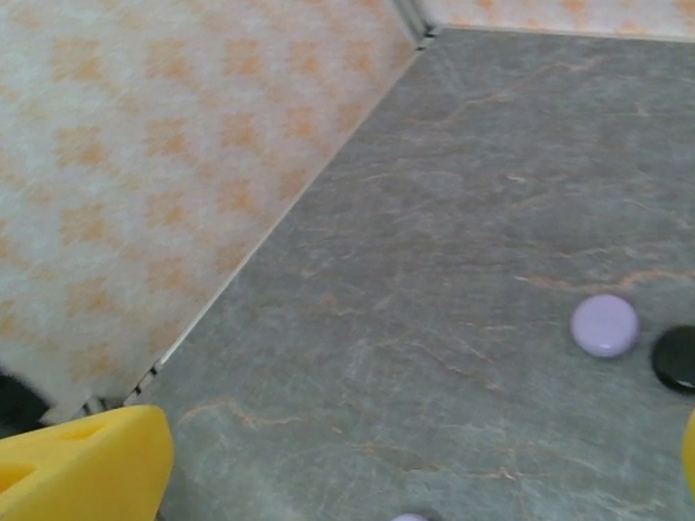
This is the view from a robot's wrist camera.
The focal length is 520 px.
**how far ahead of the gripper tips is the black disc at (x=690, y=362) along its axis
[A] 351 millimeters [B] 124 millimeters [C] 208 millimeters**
[C] 208 millimeters

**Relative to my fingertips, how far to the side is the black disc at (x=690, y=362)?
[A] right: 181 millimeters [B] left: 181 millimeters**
[A] right: 181 millimeters

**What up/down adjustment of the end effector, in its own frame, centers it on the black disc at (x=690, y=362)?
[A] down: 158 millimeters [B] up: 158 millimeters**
[A] down: 158 millimeters

